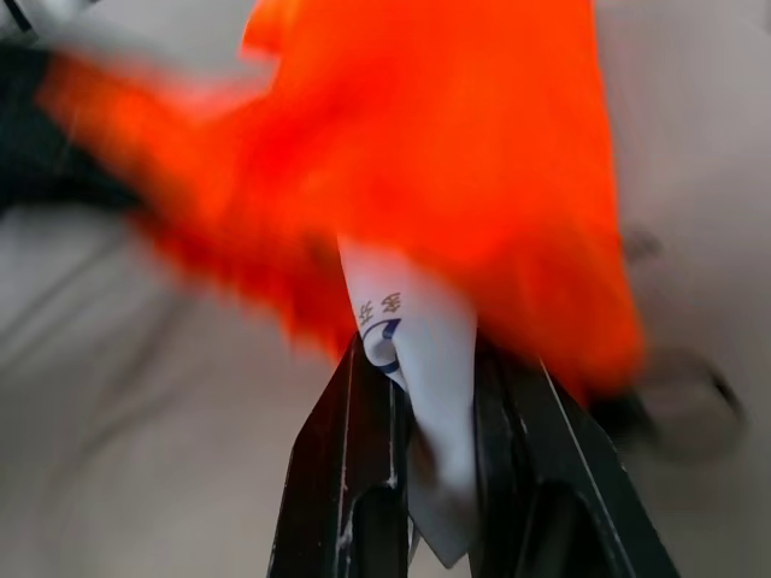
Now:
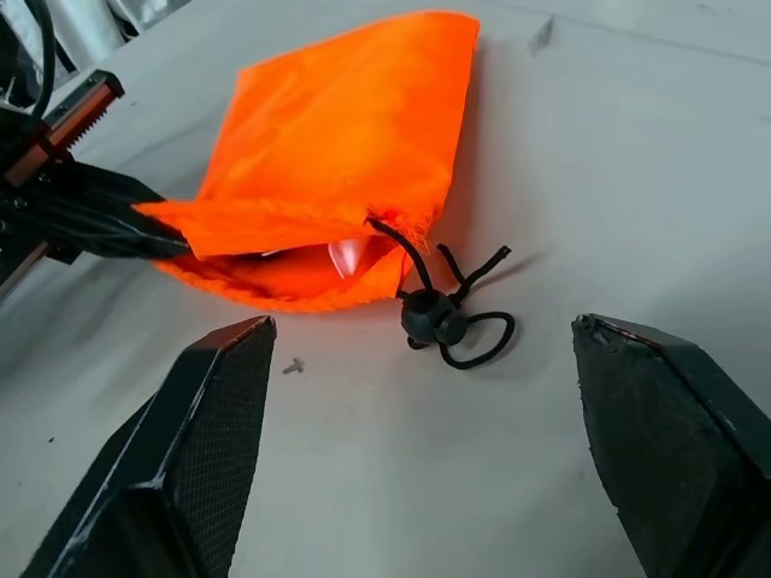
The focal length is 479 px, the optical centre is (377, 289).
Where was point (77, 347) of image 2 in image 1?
[91, 449]
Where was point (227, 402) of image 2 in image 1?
on the gripper
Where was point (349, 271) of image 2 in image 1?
moved
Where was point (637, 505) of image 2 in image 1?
on the gripper
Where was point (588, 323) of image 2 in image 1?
on the gripper
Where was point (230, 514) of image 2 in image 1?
on the gripper
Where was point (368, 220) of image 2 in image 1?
moved
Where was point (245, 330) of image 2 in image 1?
on the gripper
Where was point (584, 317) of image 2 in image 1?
on the gripper
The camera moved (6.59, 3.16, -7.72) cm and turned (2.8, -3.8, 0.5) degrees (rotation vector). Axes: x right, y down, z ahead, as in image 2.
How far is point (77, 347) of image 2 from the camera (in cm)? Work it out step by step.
In image 1: (91, 449)
Lens distortion: small
Corrected for the turn = (91, 449) rotated by (-2.8, 3.8, -0.5) degrees = (129, 471)
Disparity in y = 471 - 347 = 124 px
Pixels from centre = 471 - 289 = 182 px
Depth = (focal length * move down - pixels from centre * move ahead) / disparity = (479 * 3.16 - 182 * (-7.72)) / 124 = (1513.64 - (-1405.04)) / 124 = 2918.68 / 124 = 23.5 cm
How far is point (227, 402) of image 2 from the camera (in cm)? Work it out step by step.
In image 1: it moves with the camera, so can't triangulate
Estimated depth ~ 7.3 cm
